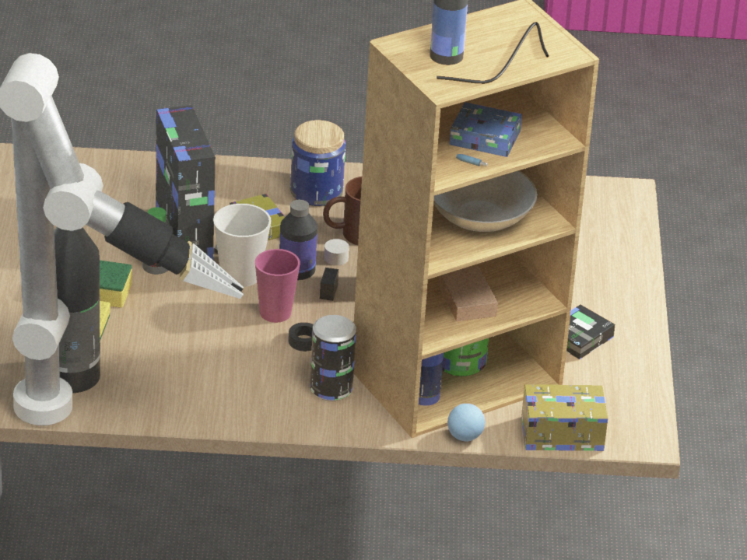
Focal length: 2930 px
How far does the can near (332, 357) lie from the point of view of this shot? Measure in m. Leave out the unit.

4.44

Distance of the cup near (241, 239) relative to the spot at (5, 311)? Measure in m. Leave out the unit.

0.39

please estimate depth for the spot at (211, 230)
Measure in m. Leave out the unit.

4.72

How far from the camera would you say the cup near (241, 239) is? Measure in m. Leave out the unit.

4.65

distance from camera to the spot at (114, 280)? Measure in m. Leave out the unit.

4.65

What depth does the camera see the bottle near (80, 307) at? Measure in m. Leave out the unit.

4.39

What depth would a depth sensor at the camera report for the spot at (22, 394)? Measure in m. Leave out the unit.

4.42

